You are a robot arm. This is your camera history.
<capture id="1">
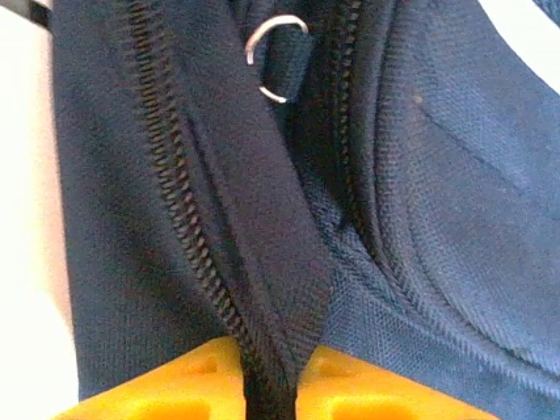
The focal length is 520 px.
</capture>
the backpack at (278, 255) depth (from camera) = 8.6 cm
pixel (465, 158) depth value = 13.4 cm
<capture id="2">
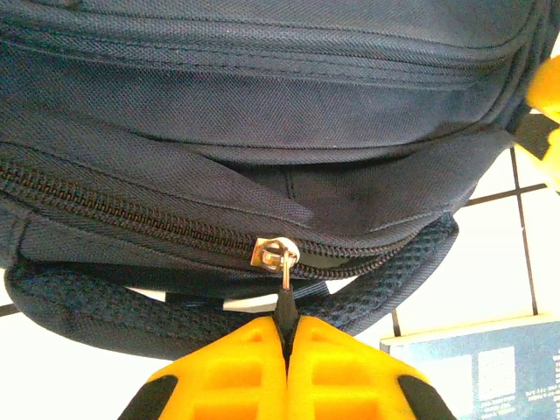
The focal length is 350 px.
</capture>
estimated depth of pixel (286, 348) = 7.6 cm
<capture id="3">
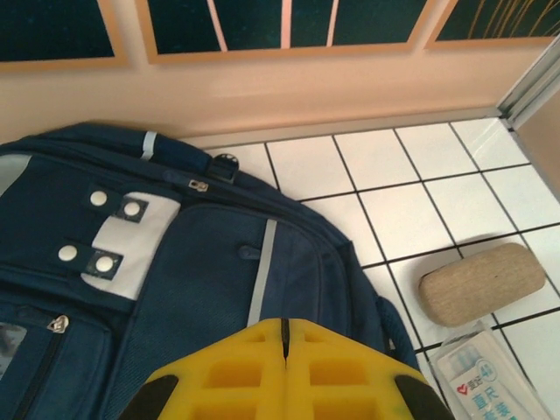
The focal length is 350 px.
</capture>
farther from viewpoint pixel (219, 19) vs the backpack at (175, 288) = pixel (219, 19)
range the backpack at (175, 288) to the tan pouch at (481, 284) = 31.4 cm
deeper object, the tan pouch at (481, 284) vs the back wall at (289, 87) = the back wall
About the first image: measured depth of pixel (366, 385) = 7.5 cm
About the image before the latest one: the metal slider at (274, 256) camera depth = 10.6 cm
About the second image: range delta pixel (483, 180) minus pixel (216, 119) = 8.7 cm
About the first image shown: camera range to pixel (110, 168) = 9.3 cm
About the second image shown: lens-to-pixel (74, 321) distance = 10.5 cm
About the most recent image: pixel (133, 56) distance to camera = 36.1 cm
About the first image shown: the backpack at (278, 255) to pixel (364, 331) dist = 5.3 cm
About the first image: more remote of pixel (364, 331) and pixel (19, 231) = pixel (364, 331)
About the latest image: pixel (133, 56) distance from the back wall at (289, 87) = 18.5 cm
